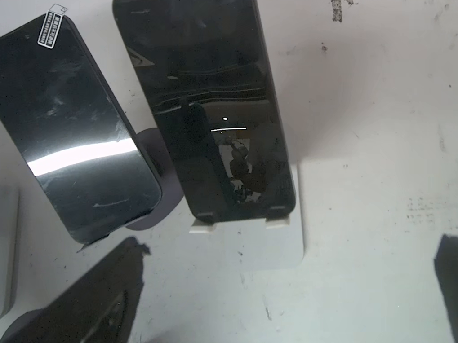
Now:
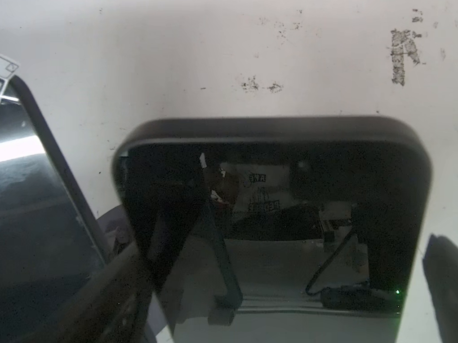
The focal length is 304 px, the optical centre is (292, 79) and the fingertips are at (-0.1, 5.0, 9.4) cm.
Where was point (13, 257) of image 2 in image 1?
[72, 123]
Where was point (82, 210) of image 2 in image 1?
[109, 93]
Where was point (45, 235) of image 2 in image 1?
[89, 109]
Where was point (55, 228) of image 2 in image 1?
[95, 104]
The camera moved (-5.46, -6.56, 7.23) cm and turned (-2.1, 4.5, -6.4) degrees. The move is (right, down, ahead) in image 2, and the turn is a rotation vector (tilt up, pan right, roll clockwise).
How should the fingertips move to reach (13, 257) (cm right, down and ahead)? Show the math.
Same point in image 1: (72, 123)
Lens distortion: small
Without the rotation = (72, 123) rotated by (2.1, -4.5, 6.4) degrees = (31, 87)
Parallax in y = 87 - 257 = -170 px
Pixels from centre = 87 - 79 = 8 px
Depth = (focal length × move down - pixels from centre × move ahead) / parallax = (304 × (-6.56) - 8 × 7.23) / (-170) = (-1994.24 - 57.84) / (-170) = -2052.08 / (-170) = 12.1 cm
Right of the camera ≈ -11.2 cm
Down from the camera ≈ 6.7 cm
From the fingertips = (right, down, depth) - fingertips = (-11.2, 6.7, 12.1) - (-0.1, 5.0, 9.4) = (-11.1, 1.7, 2.7) cm
Is that point where the fingertips would close? no
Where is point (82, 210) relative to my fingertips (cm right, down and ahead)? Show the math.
Same point in image 1: (109, 93)
Lens distortion: small
Without the rotation = (109, 93) rotated by (2.1, -4.5, 6.4) degrees = (75, 59)
Parallax in y = 59 - 210 = -151 px
Pixels from centre = 59 - 79 = -20 px
Depth = (focal length × move down - pixels from centre × move ahead) / parallax = (304 × (-6.56) - (-20) × 7.23) / (-151) = (-1994.24 - (-144.6)) / (-151) = -1849.64 / (-151) = 12.2 cm
Right of the camera ≈ -8.5 cm
Down from the camera ≈ 5.0 cm
From the fingertips = (right, down, depth) - fingertips = (-8.5, 5.0, 12.2) - (-0.1, 5.0, 9.4) = (-8.4, 0.0, 2.8) cm
Is that point where the fingertips would close? no
